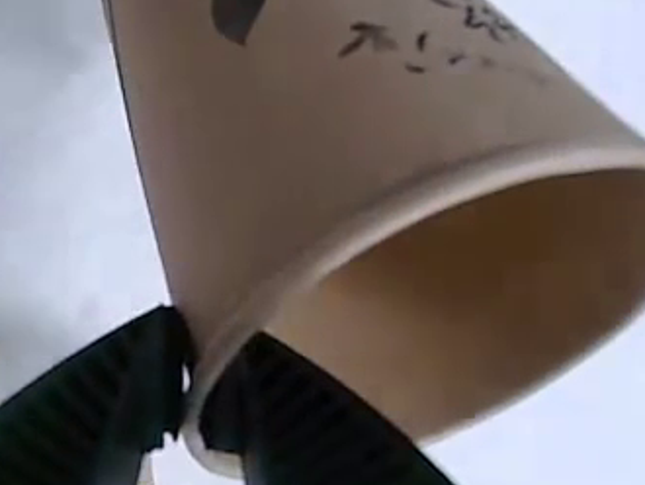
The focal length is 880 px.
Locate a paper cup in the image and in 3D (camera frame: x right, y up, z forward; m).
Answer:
(362, 135), at (0.005, 0.014, 0.114)

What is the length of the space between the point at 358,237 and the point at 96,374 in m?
0.04

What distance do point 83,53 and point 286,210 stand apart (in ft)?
0.45

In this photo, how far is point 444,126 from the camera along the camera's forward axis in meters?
0.11

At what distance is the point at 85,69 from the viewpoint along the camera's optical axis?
0.23 metres

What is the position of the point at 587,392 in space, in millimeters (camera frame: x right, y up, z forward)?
(90, -51, 312)

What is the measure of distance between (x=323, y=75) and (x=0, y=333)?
15.4 centimetres

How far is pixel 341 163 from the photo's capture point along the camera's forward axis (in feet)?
0.37

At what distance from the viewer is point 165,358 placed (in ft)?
0.41

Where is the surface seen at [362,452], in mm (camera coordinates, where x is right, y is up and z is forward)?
(5, -25, 106)

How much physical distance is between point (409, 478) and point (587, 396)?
22.6cm

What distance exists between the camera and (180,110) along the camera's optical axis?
5.44 inches

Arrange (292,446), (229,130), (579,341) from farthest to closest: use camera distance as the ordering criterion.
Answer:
(579,341) → (229,130) → (292,446)

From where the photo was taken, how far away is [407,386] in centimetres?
17.4

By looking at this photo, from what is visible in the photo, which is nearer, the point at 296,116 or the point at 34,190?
the point at 296,116

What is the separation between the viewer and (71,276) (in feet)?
0.79

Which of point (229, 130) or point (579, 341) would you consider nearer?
point (229, 130)

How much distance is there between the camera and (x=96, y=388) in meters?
0.12
